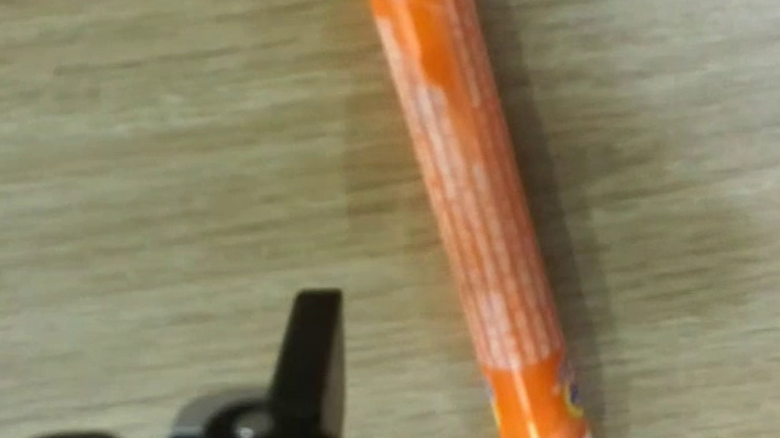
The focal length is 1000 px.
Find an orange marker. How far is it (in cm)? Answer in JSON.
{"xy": [468, 171], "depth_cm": 15.9}
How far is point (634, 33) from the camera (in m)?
0.171
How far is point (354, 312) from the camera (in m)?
0.183
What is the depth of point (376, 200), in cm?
17.6
